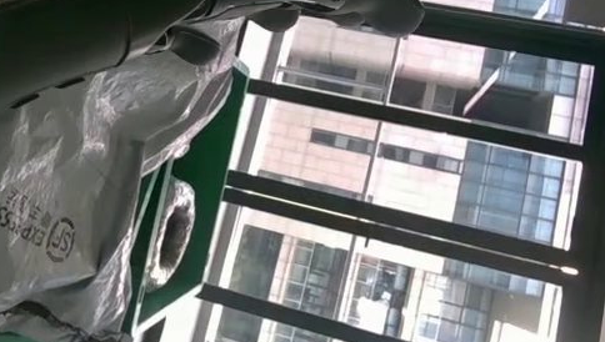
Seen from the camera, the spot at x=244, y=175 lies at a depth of 2.97 m.
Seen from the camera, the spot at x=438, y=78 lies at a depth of 2.86 m.
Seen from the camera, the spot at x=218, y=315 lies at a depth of 2.88 m.
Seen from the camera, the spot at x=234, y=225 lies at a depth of 2.94 m.
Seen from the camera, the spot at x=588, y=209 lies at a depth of 2.56 m.
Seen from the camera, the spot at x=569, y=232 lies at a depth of 2.58 m.
